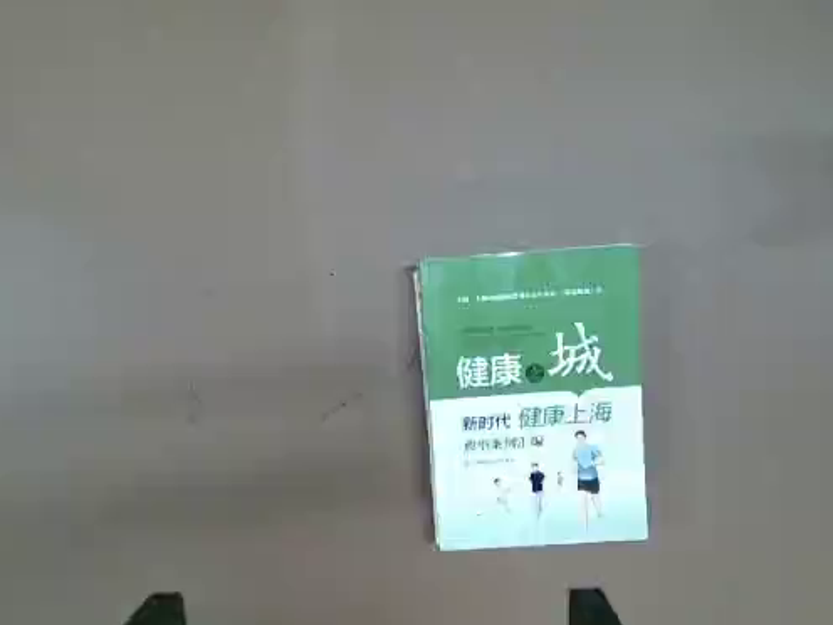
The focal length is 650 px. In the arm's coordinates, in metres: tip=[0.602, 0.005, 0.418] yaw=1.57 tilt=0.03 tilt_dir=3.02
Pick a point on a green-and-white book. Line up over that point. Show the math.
Green-and-white book: pixel (533, 399)
Spot straight below the gripper: (409, 387)
Gap right in the picture ≈ 0.100 m
Gap up in the picture ≈ -0.005 m
Picture right, in the arm's axes = (cos(yaw), sin(yaw)) = (cos(1.57), sin(1.57)) = (0.001, 1.000)
Picture up, in the arm's axes = (-sin(yaw), cos(yaw)) = (-1.000, 0.001)
Move = gap right × picture right + gap up × picture up = 0.100 × (0.001, 1.000) + (-0.005) × (-1.000, 0.001) = (0.005, 0.100) m
Target = tip + move = (0.602, 0.005) + (0.005, 0.100) = (0.607, 0.105) m
Length of the move = √(0.005² + 0.100²) = 0.100 m
Lined up to begin with (within 0.02 m)? 0.100 ≥ 0.02, so no
